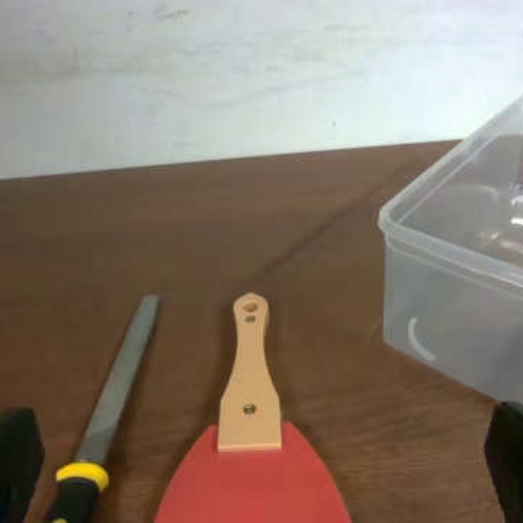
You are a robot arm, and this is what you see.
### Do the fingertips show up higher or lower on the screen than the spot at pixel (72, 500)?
higher

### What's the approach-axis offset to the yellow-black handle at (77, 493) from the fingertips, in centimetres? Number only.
8.5

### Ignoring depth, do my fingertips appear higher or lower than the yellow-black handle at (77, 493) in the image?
higher

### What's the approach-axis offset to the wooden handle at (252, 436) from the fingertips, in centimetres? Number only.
11.2

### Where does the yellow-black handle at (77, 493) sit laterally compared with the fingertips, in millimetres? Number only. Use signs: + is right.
-92

